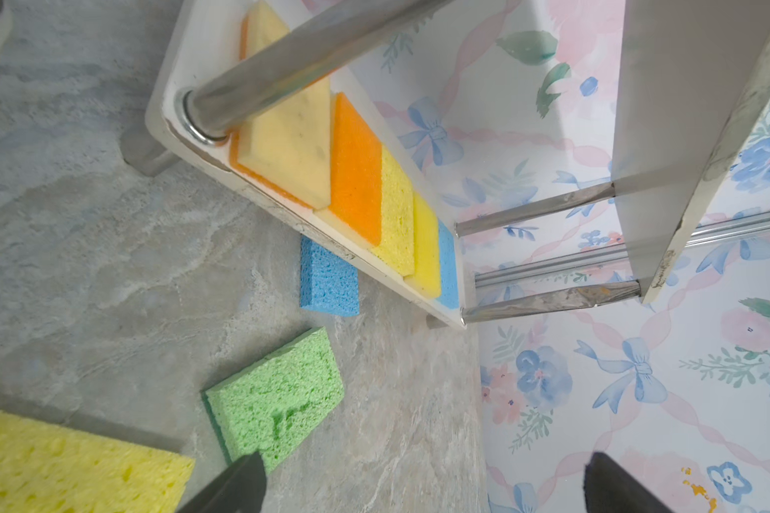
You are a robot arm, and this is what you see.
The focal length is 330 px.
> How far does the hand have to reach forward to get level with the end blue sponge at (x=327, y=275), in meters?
0.253 m
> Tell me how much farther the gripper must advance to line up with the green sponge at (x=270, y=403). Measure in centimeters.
13.1 cm
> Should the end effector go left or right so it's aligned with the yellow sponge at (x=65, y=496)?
Left
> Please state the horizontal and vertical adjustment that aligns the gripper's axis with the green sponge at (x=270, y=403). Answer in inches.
Left by 4.6 in / down by 4.2 in
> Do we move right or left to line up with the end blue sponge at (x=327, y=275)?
Left
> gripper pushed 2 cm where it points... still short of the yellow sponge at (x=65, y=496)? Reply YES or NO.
YES
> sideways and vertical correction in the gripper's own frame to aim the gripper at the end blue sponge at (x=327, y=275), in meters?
Left by 0.097 m / down by 0.064 m
